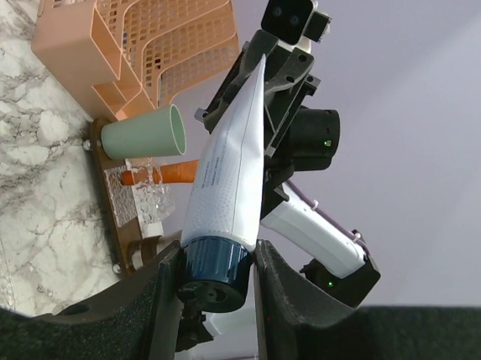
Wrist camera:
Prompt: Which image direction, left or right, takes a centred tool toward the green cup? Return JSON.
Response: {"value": "left"}

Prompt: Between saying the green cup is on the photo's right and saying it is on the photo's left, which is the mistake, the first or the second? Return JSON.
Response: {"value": "the first"}

